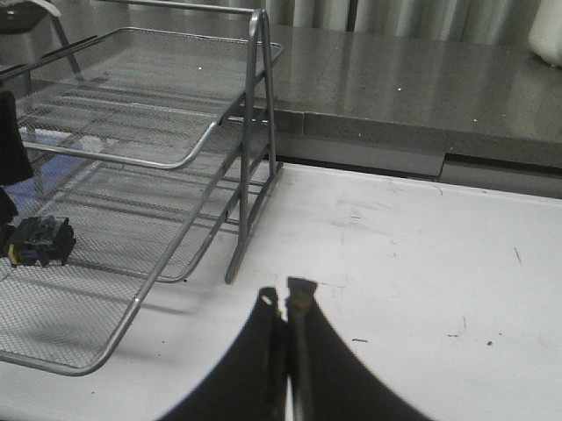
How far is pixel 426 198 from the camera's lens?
2.149 ft

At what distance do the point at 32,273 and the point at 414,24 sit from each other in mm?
1101

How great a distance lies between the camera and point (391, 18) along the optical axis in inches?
46.52

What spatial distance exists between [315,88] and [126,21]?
60.5 cm

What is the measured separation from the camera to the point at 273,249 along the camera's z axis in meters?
0.540

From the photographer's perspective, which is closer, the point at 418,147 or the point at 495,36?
the point at 418,147

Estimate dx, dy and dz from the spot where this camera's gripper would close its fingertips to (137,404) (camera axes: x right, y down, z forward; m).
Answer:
(-0.120, 0.138, 0.246)

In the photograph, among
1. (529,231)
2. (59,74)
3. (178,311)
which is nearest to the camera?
(178,311)

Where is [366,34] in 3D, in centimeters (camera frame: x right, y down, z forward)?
(23.9, -44.9, 117.8)

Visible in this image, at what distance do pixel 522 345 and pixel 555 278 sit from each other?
0.133m

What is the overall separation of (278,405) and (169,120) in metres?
0.433

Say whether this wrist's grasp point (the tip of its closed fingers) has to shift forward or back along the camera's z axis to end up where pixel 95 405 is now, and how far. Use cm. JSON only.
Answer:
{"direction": "forward", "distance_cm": 24.5}

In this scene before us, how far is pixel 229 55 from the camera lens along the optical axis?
67.8 cm

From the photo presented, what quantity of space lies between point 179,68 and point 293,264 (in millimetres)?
327

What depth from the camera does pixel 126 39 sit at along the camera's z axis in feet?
2.145

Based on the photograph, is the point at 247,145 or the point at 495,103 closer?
the point at 247,145

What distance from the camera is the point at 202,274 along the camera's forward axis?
497 millimetres

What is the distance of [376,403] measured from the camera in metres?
0.064

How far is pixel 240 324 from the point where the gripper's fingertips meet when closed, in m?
0.337

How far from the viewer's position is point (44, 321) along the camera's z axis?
1.412 ft

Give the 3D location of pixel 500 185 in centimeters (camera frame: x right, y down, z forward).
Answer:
(34.7, -2.3, 68.0)

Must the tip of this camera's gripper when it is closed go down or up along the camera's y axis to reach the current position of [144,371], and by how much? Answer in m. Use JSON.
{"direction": "down", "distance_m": 0.121}

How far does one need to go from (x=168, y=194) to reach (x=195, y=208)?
0.241 meters

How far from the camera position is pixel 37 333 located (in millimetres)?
418

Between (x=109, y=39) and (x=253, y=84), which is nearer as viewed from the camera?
(x=253, y=84)

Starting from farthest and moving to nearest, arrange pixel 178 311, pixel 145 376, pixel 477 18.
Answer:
1. pixel 477 18
2. pixel 178 311
3. pixel 145 376

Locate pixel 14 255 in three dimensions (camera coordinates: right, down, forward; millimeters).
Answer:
(-214, 45, 354)
